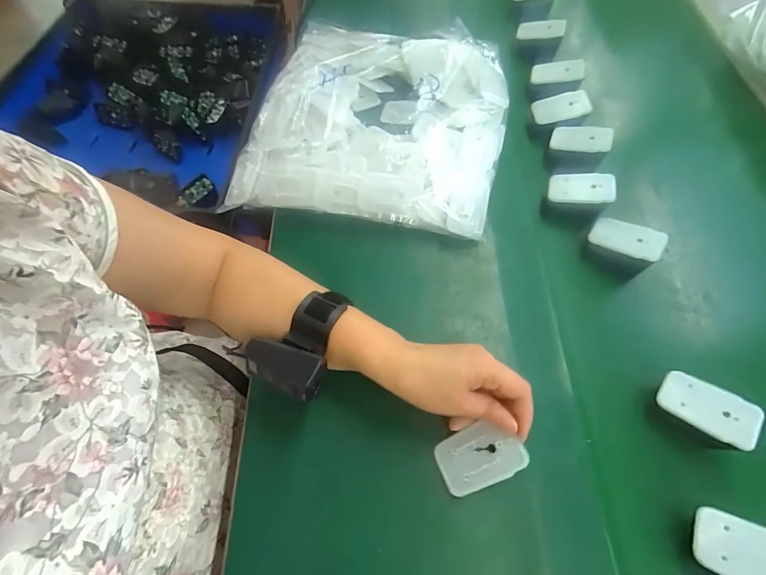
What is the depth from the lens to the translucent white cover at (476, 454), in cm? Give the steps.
Edge pixels: (442, 478), (522, 443)
Physical size across the view ≈ 7.1 cm
Apparent size = √((522 - 442)² + (478 - 443)²) = 87 px
Focal length ≈ 380 px
Depth = focal length × physical size / apparent size = 380 × 7.1 / 87 = 31.0 cm
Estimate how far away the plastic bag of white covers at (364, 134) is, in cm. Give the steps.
Edge pixels: (251, 130), (506, 130)
Physical size across the view ≈ 31.8 cm
Apparent size = 506 - 251 = 255 px
Depth = focal length × physical size / apparent size = 380 × 31.8 / 255 = 47.4 cm
